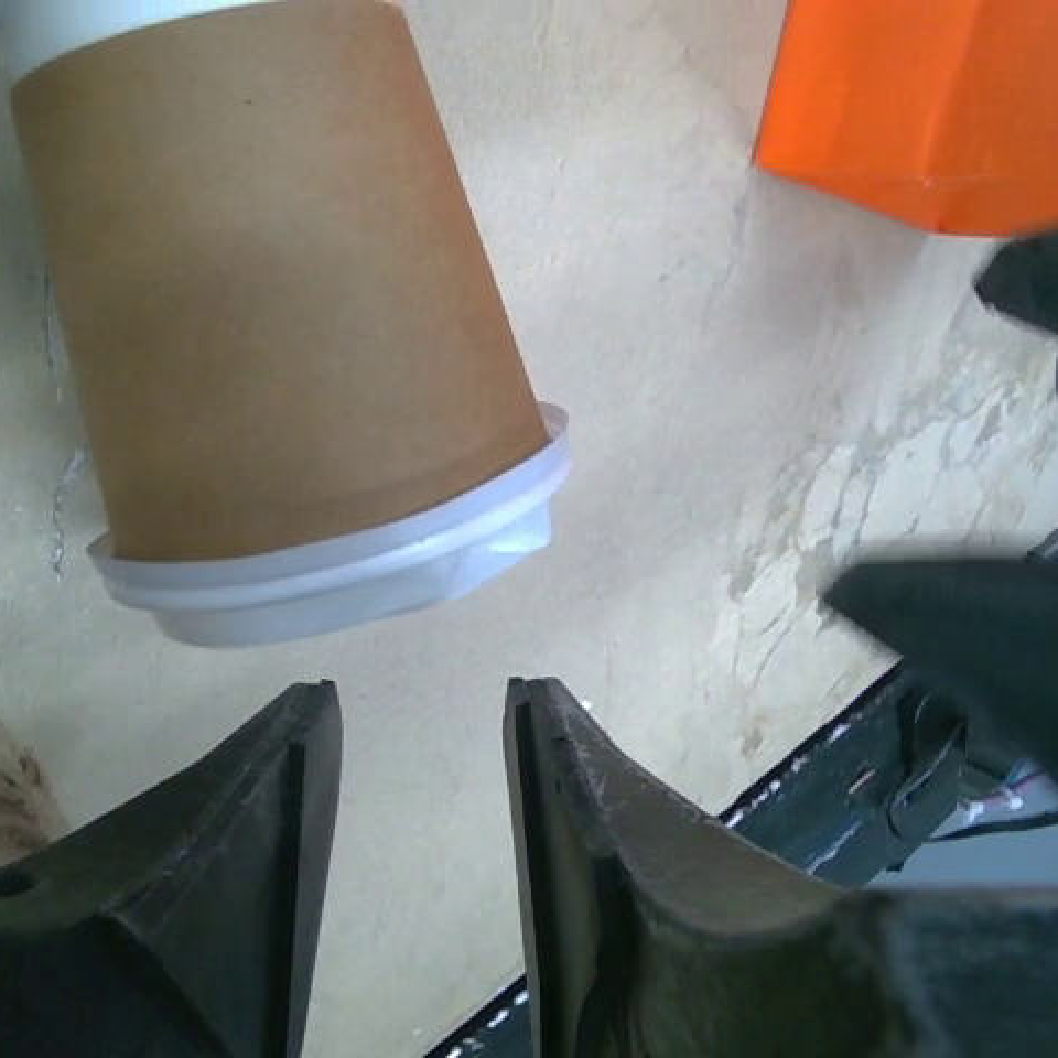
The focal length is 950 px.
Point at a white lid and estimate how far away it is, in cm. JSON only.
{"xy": [309, 589], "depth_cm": 14.0}
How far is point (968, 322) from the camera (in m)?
0.389
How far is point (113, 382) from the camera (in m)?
0.144
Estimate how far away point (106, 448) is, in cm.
15.0
